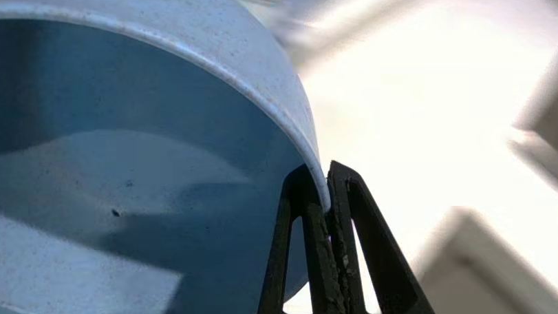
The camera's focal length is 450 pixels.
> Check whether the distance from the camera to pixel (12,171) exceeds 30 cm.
No.
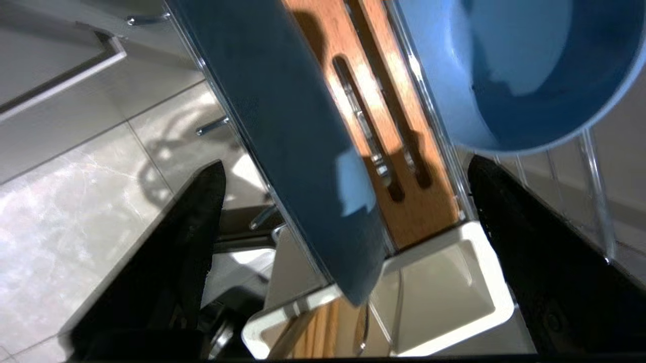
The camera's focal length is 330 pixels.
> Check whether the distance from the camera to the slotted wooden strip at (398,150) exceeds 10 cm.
Yes.
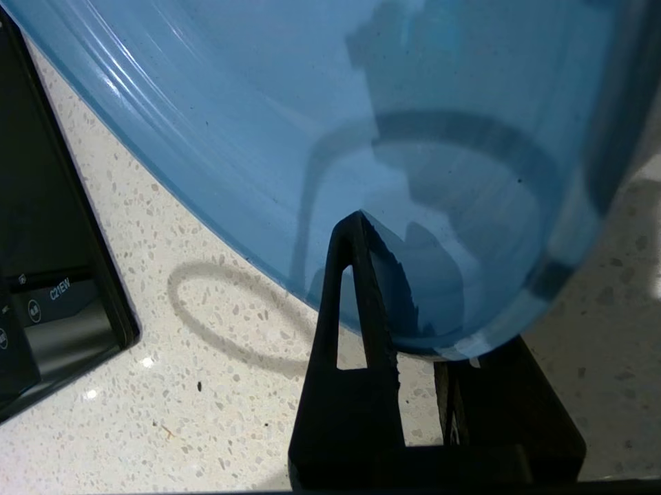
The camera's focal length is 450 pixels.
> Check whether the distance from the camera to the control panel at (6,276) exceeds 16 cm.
Yes.
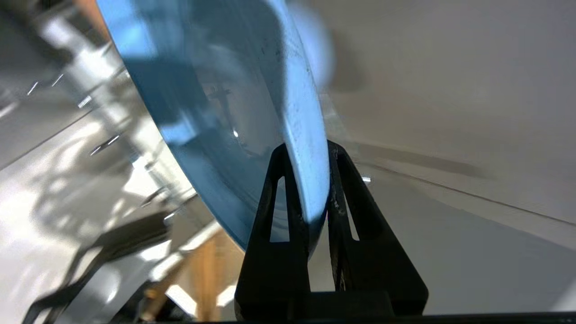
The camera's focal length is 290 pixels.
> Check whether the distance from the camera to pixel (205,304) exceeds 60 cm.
No.
